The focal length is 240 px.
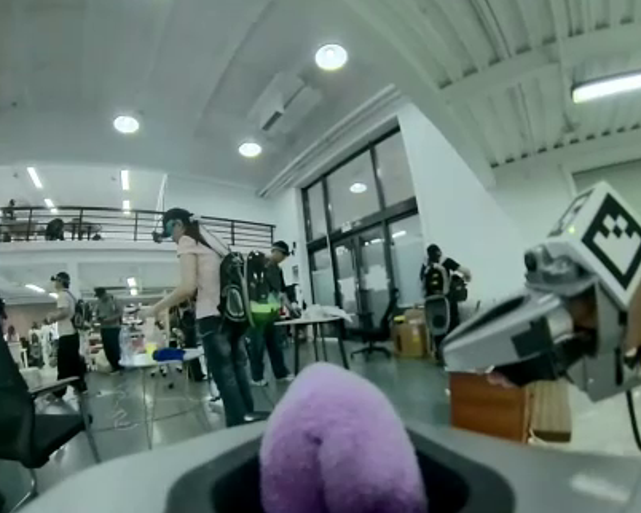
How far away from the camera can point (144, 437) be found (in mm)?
1269

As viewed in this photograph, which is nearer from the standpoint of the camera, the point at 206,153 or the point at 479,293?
the point at 479,293

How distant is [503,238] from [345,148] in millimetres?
3829

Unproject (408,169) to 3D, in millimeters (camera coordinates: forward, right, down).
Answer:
(4621, 1741, -1778)

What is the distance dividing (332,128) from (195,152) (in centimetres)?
368.9

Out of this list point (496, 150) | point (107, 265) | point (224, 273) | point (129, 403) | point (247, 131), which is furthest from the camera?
point (247, 131)

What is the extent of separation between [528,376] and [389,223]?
492.4 cm

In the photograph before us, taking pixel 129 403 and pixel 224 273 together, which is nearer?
pixel 224 273

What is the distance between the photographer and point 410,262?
4414mm

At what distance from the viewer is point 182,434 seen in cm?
137.3

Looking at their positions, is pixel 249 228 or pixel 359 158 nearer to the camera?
pixel 359 158

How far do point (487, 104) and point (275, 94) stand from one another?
4.01m

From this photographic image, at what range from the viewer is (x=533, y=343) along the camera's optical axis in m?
0.13

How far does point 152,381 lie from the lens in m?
2.79

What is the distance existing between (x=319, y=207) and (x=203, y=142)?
364.2cm

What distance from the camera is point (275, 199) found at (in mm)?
7503

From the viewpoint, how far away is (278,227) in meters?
7.24

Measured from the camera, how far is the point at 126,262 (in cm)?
447.8

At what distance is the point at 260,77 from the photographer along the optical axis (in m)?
4.48

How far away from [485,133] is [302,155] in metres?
4.33

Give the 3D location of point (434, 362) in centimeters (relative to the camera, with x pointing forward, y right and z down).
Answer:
(272.7, 149.2, 134.8)

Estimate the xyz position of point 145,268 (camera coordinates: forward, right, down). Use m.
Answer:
(5.040, -4.134, 0.159)

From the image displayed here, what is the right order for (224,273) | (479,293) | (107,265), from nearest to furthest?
(224,273), (479,293), (107,265)
